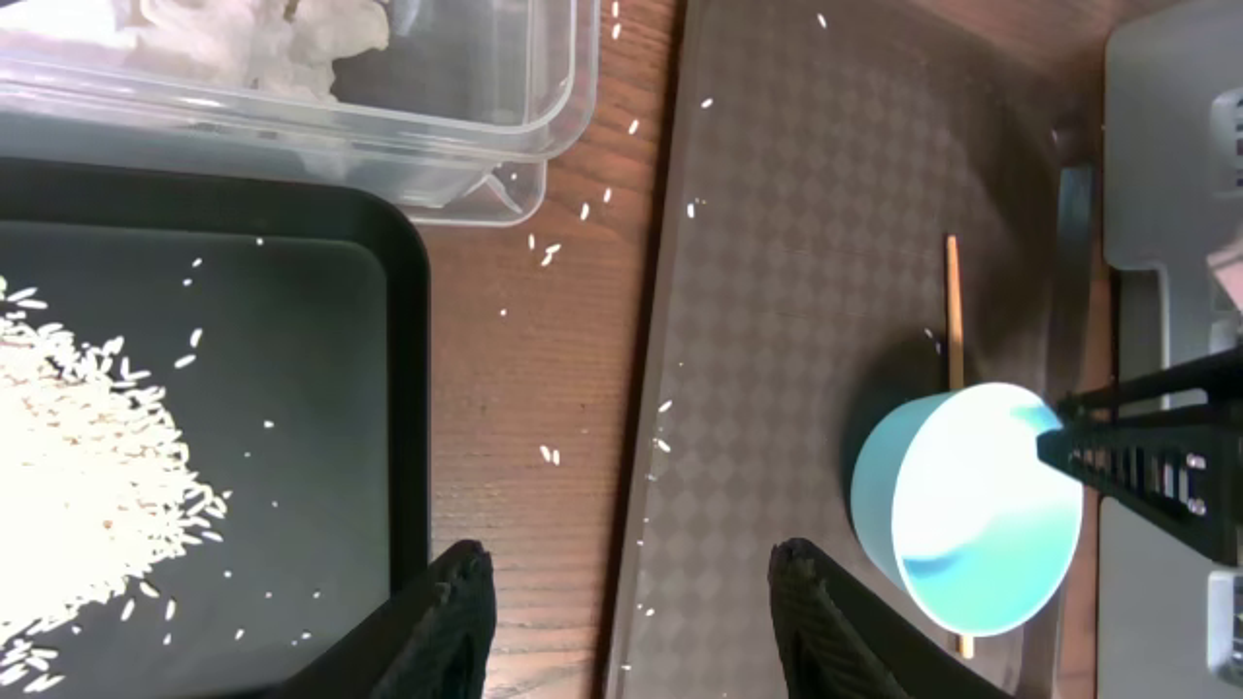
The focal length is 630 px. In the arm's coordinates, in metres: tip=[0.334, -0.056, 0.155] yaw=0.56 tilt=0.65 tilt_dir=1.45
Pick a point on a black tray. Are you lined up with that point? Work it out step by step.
Black tray: at (303, 303)
Spot straight below the gripper: (439, 448)
Offset right in the image ≈ -0.049 m
Offset up in the image ≈ 0.052 m
Image right, in the arm's axes = (cos(yaw), sin(yaw)) = (cos(0.56), sin(0.56)) = (0.847, 0.531)
Image up, in the arm's axes = (-sin(yaw), cos(yaw)) = (-0.531, 0.847)
Move = offset right × image right + offset up × image up = -0.049 × (0.847, 0.531) + 0.052 × (-0.531, 0.847) = (-0.069, 0.018) m
Goal = tip + move = (0.334, -0.056) + (-0.069, 0.018) = (0.265, -0.038) m
Length of the move = √((-0.069)² + 0.018²) = 0.071 m
Lined up (within 0.02 m)? 0.071 ≥ 0.02, so no
